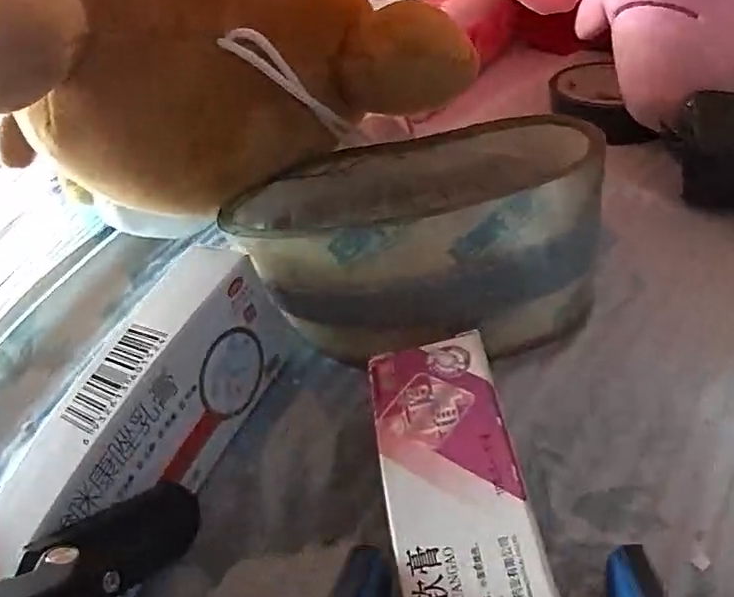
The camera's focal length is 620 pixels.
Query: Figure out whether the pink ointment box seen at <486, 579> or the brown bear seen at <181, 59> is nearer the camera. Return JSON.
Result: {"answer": "pink ointment box"}
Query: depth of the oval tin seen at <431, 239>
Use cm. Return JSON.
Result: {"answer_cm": 14.1}
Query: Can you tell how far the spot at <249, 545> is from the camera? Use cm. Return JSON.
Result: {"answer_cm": 14.0}
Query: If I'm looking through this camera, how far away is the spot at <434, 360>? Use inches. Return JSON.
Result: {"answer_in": 5.4}
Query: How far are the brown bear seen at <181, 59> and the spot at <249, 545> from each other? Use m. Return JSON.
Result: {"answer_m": 0.118}
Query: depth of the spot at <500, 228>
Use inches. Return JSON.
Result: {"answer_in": 5.5}
